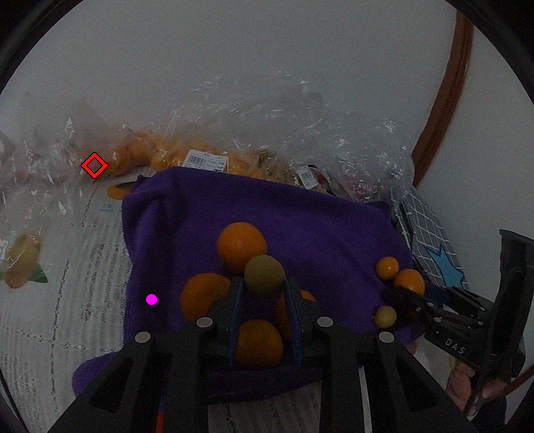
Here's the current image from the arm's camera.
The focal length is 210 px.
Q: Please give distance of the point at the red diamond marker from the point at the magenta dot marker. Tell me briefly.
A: Just about 17.7 cm.
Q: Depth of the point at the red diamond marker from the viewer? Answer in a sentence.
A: Its depth is about 16.4 cm.
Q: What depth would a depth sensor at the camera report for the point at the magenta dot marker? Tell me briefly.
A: 10.8 cm from the camera.
